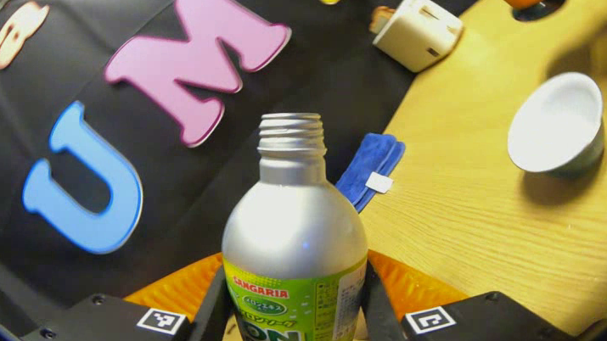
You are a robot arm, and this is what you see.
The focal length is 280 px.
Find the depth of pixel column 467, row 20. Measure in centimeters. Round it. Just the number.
47
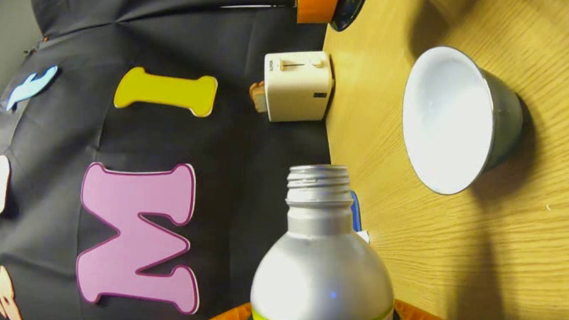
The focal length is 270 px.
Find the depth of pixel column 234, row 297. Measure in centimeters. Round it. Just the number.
40
